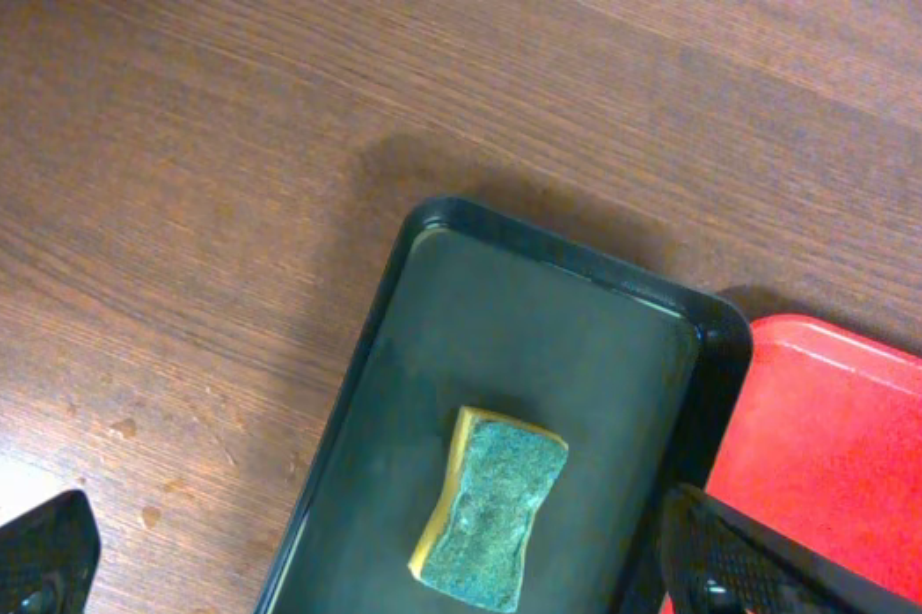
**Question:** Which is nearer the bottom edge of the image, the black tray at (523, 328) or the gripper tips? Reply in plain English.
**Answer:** The gripper tips are closer to the bottom edge than the black tray at (523, 328).

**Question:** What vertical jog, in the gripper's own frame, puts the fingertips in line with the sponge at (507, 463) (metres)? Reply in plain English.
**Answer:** The gripper's vertical error to the sponge at (507, 463), expressed in its own frame, is 0.12 metres down.

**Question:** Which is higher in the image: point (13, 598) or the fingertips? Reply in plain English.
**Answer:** The fingertips are higher in the image.

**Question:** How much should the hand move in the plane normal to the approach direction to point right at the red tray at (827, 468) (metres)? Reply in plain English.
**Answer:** In the tool frame, pointing the fingers straight at the red tray at (827, 468) calls for a shift of 0.25 metres right and 0.15 metres down.

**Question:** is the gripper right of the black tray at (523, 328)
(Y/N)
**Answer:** N.

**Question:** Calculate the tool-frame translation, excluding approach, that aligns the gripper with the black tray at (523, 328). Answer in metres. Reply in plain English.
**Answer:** To center the black tray at (523, 328) on the tool axis, the gripper moves 0.08 metres right and 0.07 metres down.

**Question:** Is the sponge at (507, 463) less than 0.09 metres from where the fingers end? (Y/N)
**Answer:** N.

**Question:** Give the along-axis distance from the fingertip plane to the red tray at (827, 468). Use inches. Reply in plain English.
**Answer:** The gripper's remaining advance to be level with the red tray at (827, 468) is 7 inches.

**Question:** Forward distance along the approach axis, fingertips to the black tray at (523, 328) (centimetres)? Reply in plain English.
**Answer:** Ignoring sideways offset, the black tray at (523, 328) is ahead of the fingertips along the tool axis by 22 centimetres.

